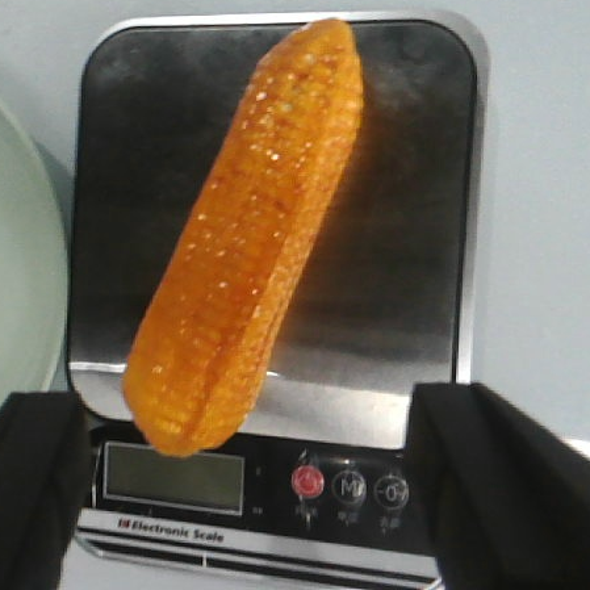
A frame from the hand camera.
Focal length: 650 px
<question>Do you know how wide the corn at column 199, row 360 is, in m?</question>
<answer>0.04</answer>
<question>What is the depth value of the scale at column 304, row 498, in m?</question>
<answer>0.23</answer>
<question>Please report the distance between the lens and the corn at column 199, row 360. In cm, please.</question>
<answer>19</answer>
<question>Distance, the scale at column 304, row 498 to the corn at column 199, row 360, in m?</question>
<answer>0.08</answer>
